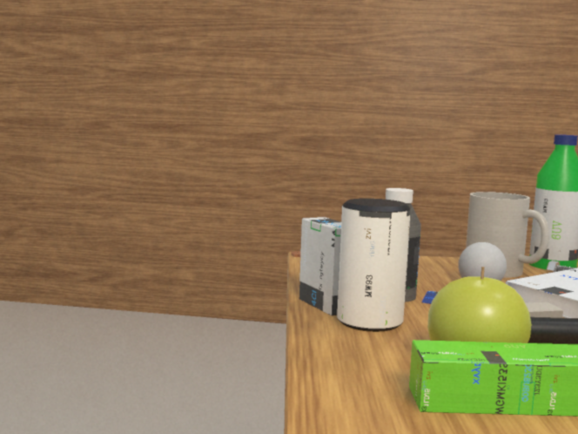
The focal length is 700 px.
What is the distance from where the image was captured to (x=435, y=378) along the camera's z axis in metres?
0.489

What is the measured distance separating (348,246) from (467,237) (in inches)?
12.87

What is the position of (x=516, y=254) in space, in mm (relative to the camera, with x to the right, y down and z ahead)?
(297, 48, 907)

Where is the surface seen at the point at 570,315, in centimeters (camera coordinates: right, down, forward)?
(29.8, 10.5, 73.4)

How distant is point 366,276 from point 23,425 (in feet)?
7.183

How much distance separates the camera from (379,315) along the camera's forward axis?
2.176 feet

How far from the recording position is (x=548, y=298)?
2.476ft

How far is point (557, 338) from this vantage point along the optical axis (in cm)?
63.6

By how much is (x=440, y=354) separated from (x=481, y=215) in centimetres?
44.2

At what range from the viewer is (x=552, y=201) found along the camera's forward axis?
94.6 centimetres

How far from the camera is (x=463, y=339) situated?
0.544 meters

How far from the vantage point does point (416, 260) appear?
0.778 metres

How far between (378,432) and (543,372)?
12.8 centimetres

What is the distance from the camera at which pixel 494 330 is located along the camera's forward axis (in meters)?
0.538

